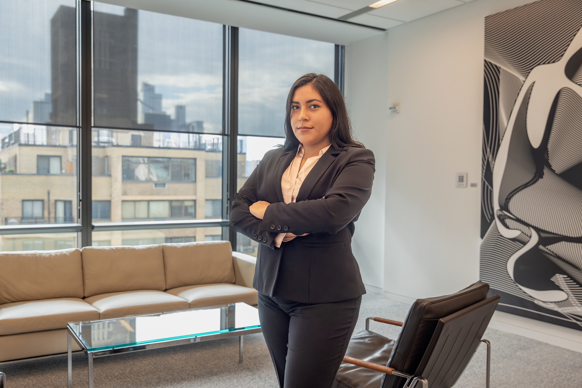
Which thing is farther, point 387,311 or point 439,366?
point 387,311

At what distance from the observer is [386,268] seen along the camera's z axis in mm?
5477

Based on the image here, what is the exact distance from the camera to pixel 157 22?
497 centimetres

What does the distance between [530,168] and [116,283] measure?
3703mm

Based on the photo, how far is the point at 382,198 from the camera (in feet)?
18.6

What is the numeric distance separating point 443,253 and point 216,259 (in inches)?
92.5

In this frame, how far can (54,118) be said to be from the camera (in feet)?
14.7

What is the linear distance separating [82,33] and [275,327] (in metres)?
4.23

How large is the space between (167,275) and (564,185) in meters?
3.48

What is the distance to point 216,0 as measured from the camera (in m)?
4.54

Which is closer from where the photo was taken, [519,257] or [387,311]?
[519,257]

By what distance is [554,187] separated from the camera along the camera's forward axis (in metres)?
3.79

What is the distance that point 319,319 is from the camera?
136cm

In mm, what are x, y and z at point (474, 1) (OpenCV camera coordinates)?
(1784, -1875, 4461)

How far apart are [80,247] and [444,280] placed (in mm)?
3759

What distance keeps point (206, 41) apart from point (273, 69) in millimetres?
899

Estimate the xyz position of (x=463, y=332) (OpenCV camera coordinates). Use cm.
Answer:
(72, 58, 192)

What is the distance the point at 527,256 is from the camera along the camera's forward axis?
3959 mm

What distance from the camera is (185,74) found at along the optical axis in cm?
514

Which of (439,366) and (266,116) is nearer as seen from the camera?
(439,366)

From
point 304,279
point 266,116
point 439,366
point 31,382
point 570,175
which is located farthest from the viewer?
point 266,116

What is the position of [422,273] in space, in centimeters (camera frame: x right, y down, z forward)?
(145, 88, 503)

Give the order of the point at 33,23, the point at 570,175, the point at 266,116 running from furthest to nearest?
the point at 266,116, the point at 33,23, the point at 570,175
